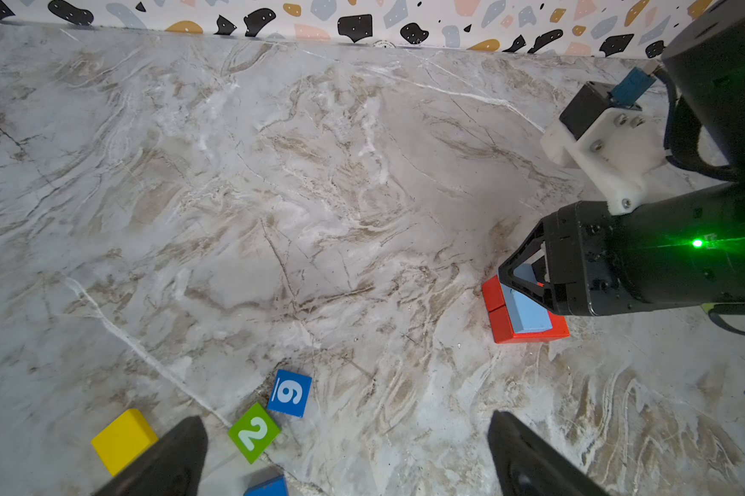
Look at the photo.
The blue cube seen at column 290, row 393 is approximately 2.8cm in width.
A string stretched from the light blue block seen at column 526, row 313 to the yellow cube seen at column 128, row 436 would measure 33.7cm.
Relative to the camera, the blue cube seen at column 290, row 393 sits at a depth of 23.9cm.
